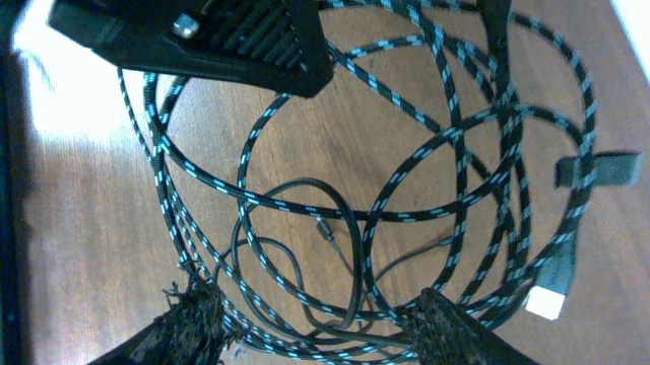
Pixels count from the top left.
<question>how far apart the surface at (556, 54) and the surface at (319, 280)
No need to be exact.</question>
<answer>0.40 m</answer>
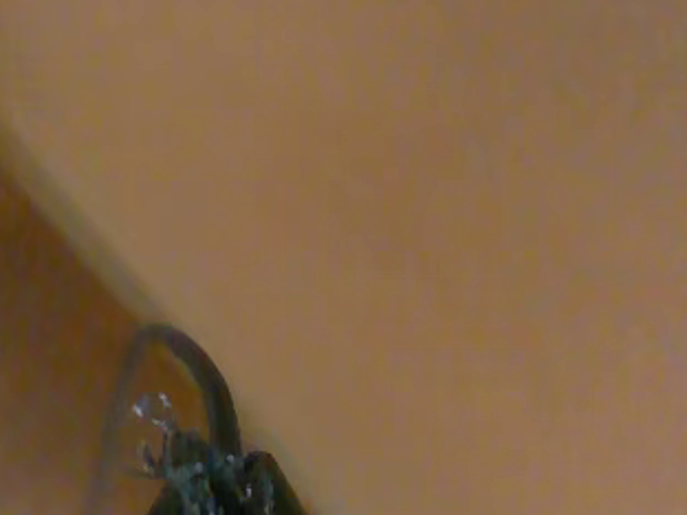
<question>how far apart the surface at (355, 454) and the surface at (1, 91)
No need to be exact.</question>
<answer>0.34 m</answer>
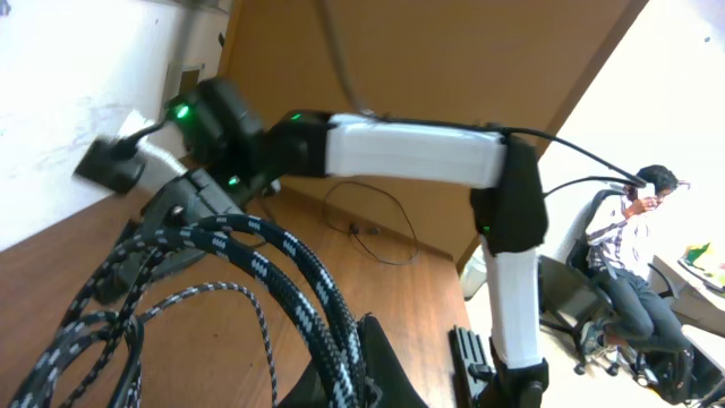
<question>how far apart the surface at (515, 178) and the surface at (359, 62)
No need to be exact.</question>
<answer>0.63 m</answer>
